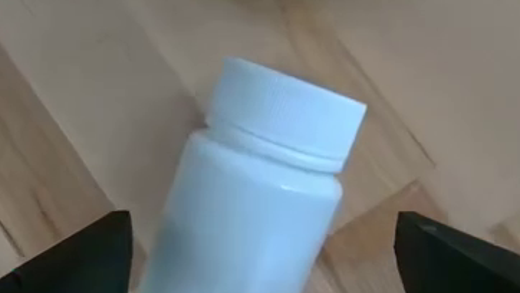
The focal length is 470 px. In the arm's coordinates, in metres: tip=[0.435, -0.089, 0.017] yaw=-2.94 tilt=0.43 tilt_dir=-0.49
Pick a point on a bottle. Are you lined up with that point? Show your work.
Bottle: pixel (254, 191)
Spot straight below the gripper: (271, 227)
Offset right in the picture: about -0.001 m
Offset up in the picture: about 0.010 m
Picture right, in the arm's axes = (cos(yaw), sin(yaw)) = (cos(-2.94), sin(-2.94)) = (-0.980, -0.200)
Picture up, in the arm's axes = (-sin(yaw), cos(yaw)) = (0.200, -0.980)
Move = offset right * picture right + offset up * picture up = -0.001 * (-0.980, -0.200) + 0.010 * (0.200, -0.980) = (0.003, -0.010) m
New position = tip + move = (0.435, -0.089) + (0.003, -0.010) = (0.438, -0.099) m
Length of the move = sqrt(0.003^2 + (-0.010)^2) = 0.010 m
Lined up (within 0.02 m)? 0.010 < 0.02, so yes
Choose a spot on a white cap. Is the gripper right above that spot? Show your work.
White cap: pixel (286, 111)
Spot straight below the gripper: (271, 227)
Offset right in the picture: about 0.006 m
Offset up in the picture: about 0.027 m
Picture right, in the arm's axes = (cos(yaw), sin(yaw)) = (cos(-2.94), sin(-2.94)) = (-0.980, -0.200)
Picture up, in the arm's axes = (-sin(yaw), cos(yaw)) = (0.200, -0.980)
Move = offset right * picture right + offset up * picture up = 0.006 * (-0.980, -0.200) + 0.027 * (0.200, -0.980) = (0.000, -0.028) m
New position = tip + move = (0.435, -0.089) + (0.000, -0.028) = (0.435, -0.117) m
Length of the move = sqrt(0.000^2 + (-0.028)^2) = 0.028 m
Lined up (within 0.02 m)? 0.028 >= 0.02, so no
